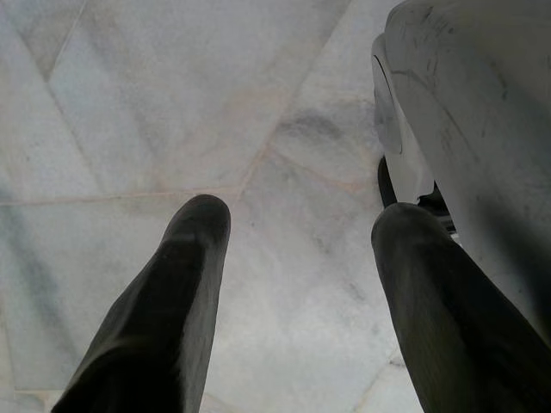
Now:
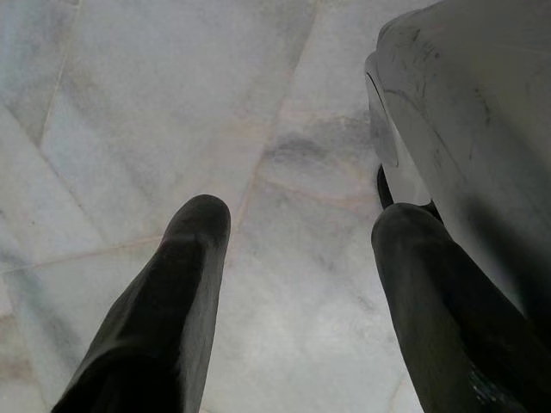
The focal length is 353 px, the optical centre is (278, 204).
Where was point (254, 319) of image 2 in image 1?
[241, 292]
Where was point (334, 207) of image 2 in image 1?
[341, 190]
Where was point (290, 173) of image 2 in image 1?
[302, 148]
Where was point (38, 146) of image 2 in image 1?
[46, 80]
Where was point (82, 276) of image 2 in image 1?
[70, 222]
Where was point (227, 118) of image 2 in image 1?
[248, 82]
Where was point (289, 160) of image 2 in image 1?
[304, 135]
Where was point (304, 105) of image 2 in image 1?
[328, 82]
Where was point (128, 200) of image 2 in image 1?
[132, 151]
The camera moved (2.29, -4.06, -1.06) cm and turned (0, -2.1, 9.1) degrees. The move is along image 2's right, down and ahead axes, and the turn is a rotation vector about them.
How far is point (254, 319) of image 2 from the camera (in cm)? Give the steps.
Match in image 1: (241, 292)
Lens distortion: small
With the camera's turn undone = (241, 292) rotated by (0, 2.1, -9.1) degrees = (268, 295)
Disparity in y = 295 - 319 = -24 px
Pixels from centre = 295 - 204 = 91 px
Depth = (focal length * move down - pixels from centre * move ahead) / disparity = (353 * (-4.06) - 91 * (-1.06)) / (-24) = (-1433.18 - (-96.46)) / (-24) = -1336.72 / (-24) = 55.7 cm
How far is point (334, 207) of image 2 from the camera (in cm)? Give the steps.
Match in image 1: (341, 190)
Lens distortion: small
With the camera's turn undone = (341, 190) rotated by (0, 2.1, -9.1) degrees = (351, 179)
Disparity in y = 179 - 207 = -28 px
Pixels from centre = 179 - 204 = -25 px
Depth = (focal length * move down - pixels from centre * move ahead) / disparity = (353 * (-4.06) - (-25) * (-1.06)) / (-28) = (-1433.18 - 26.5) / (-28) = -1459.68 / (-28) = 52.1 cm
